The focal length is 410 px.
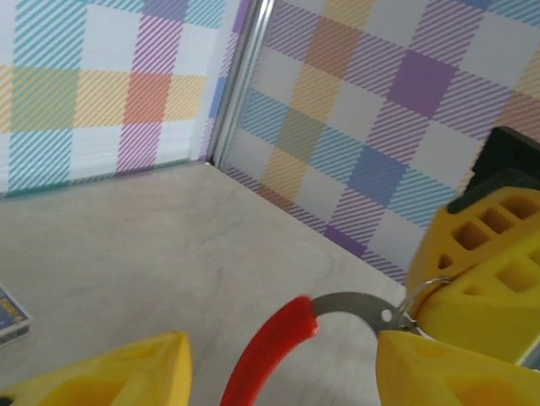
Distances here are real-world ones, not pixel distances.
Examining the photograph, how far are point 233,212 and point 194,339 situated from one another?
296mm

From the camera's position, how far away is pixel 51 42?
0.523m

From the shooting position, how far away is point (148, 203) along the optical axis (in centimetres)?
64.6

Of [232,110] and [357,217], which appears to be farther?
[232,110]

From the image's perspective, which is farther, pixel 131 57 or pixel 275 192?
pixel 275 192

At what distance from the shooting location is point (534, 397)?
62 millimetres

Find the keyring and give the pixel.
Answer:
(264, 365)

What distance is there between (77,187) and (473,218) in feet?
2.012

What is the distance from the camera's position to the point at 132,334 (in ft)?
1.380

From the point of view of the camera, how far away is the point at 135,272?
502 mm

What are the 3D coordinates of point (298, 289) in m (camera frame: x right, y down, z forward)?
(0.040, 0.120, 0.577)

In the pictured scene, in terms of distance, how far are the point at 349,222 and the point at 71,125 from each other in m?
0.508

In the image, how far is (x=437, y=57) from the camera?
655 millimetres

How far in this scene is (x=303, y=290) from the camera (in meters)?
0.578

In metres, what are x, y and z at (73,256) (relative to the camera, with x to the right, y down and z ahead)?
(-0.231, 0.063, 0.490)

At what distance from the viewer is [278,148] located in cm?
85.1

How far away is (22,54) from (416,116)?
0.584m

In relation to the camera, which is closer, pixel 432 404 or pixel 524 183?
pixel 432 404
